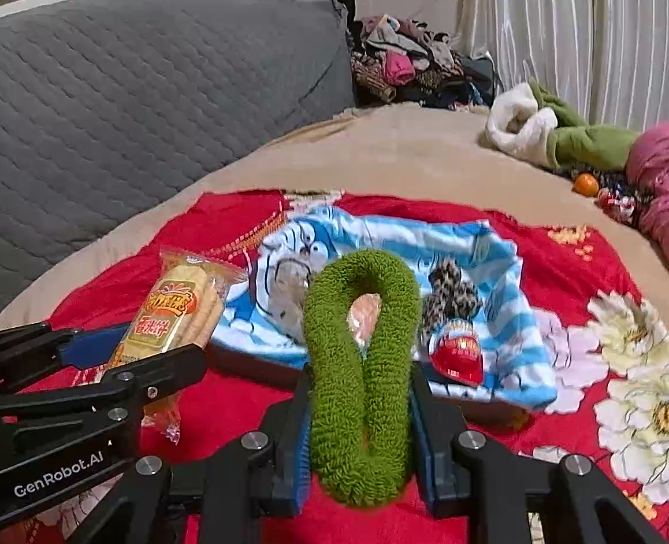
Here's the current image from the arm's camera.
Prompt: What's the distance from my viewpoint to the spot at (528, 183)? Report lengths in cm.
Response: Maybe 73.8 cm.

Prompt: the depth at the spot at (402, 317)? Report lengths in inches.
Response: The camera is 4.6 in from the spot at (402, 317).

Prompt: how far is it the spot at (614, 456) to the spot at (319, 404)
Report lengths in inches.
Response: Just about 11.5 in.

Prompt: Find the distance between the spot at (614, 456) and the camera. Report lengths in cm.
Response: Depth: 20.1 cm.

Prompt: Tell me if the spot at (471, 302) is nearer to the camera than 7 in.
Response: No

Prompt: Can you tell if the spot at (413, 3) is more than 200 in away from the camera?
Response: No

